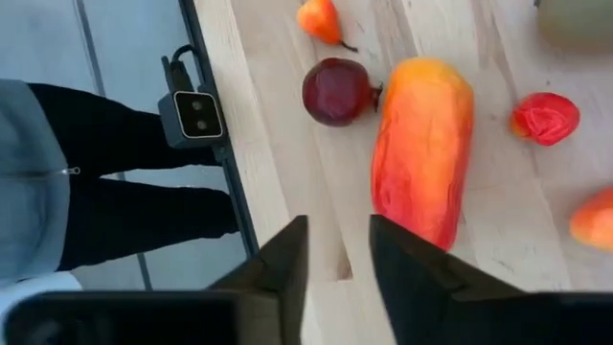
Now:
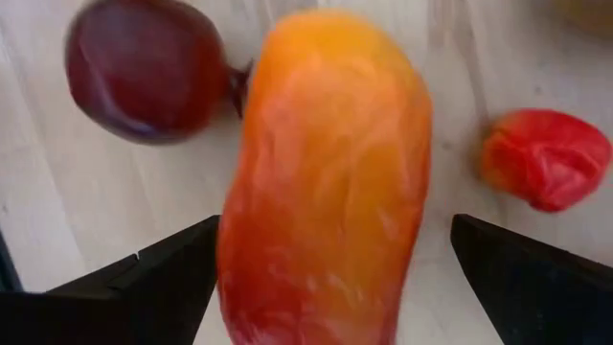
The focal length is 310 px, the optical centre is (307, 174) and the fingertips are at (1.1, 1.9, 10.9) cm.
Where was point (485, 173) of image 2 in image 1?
[513, 129]
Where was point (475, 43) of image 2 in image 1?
[507, 61]
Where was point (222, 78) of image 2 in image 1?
[369, 93]
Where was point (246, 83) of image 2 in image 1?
[381, 94]
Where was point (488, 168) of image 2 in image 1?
[514, 125]
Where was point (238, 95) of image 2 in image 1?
[376, 99]
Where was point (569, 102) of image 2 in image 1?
[566, 88]
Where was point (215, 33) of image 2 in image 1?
[366, 73]
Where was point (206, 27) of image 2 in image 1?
[363, 71]
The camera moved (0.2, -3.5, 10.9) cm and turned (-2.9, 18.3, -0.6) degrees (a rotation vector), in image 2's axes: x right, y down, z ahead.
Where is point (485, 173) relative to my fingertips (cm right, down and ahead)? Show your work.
In image 1: (513, 129)
Lens distortion: small
With the camera's turn undone = (513, 129) rotated by (2.9, -18.3, 0.6) degrees = (393, 121)
Disparity in x = 393 - 485 = -92 px
Pixels from centre = 393 - 307 = 86 px
Depth = (focal length * move right - pixels from centre * move ahead) / disparity = (310 * 0.2 - 86 * 10.9) / (-92) = (62 - 937.4) / (-92) = -875.4 / (-92) = 9.5 cm
Right of the camera = (x - centre x) * depth / focal length = (485 - 307) * 9.5 / 310 = 5.5 cm
Down from the camera = (y - centre y) * depth / focal length = (173 - 174) * 9.5 / 310 = 0.0 cm
Offset = (right, down, depth) - fingertips = (5.5, 0.0, 9.5) - (1.1, 1.9, 10.9) = (4.4, -1.9, -1.4) cm
Would closing now pinch that exact spot? no
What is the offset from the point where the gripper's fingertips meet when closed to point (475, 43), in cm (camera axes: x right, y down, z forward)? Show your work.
In image 1: (507, 61)
Lens distortion: small
With the camera's turn undone = (507, 61) rotated by (2.9, -18.3, 0.6) degrees = (391, 61)
Disparity in x = 391 - 475 = -84 px
Pixels from centre = 391 - 307 = 84 px
Depth = (focal length * move right - pixels from centre * move ahead) / disparity = (310 * 0.2 - 84 * 10.9) / (-84) = (62 - 915.6) / (-84) = -853.6 / (-84) = 10.2 cm
Right of the camera = (x - centre x) * depth / focal length = (475 - 307) * 10.2 / 310 = 5.5 cm
Down from the camera = (y - centre y) * depth / focal length = (43 - 174) * 10.2 / 310 = -4.3 cm
Offset = (right, down, depth) - fingertips = (5.5, -4.3, 10.2) - (1.1, 1.9, 10.9) = (4.4, -6.2, -0.7) cm
Would closing now pinch that exact spot? no
